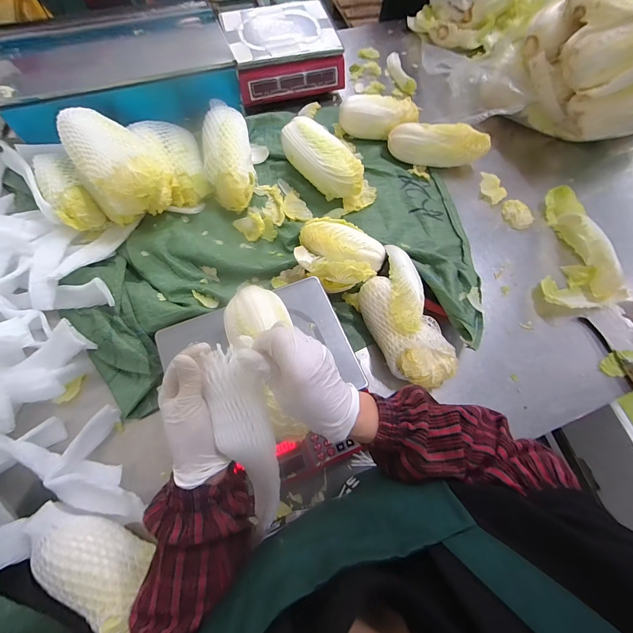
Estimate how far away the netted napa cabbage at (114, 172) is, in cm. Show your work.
Edge pixels: (73, 107), (155, 214)
Real size ≈ 27.3 cm
Size in pixels = √((155 - 73)² + (214 - 107)²) = 135 px
Focal length ≈ 310 px
Depth = focal length · real size / size in pixels = 310 · 27.3 / 135 = 62.7 cm
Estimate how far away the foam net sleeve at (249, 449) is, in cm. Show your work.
Edge pixels: (237, 351), (258, 534)
Real size ≈ 19.4 cm
Size in pixels = √((258 - 237)² + (534 - 351)²) = 184 px
Depth = focal length · real size / size in pixels = 310 · 19.4 / 184 = 32.7 cm
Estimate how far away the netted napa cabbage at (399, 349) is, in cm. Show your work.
Edge pixels: (369, 280), (439, 386)
Real size ≈ 24.7 cm
Size in pixels = √((439 - 369)² + (386 - 280)²) = 127 px
Depth = focal length · real size / size in pixels = 310 · 24.7 / 127 = 60.3 cm
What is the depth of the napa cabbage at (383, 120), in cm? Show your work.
Edge pixels: (339, 117), (419, 117)
Real size ≈ 20.6 cm
Size in pixels = 419 - 339 = 80 px
Depth = focal length · real size / size in pixels = 310 · 20.6 / 80 = 79.8 cm
